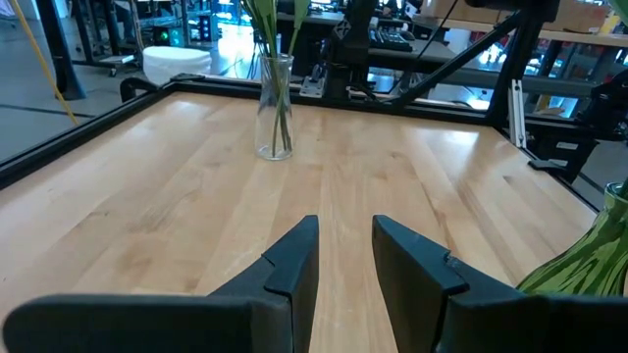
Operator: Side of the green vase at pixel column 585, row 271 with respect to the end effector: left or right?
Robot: Right
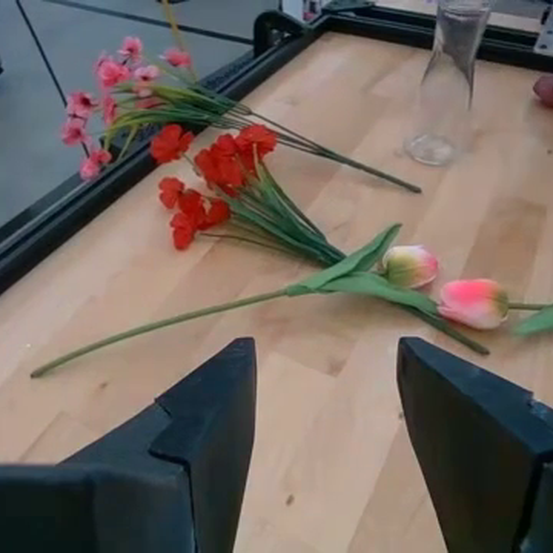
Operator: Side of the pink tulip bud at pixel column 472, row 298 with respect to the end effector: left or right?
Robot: Right
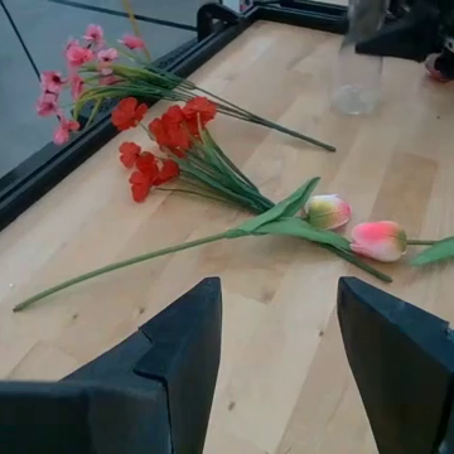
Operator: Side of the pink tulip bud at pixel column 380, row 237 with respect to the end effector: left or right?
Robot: Right
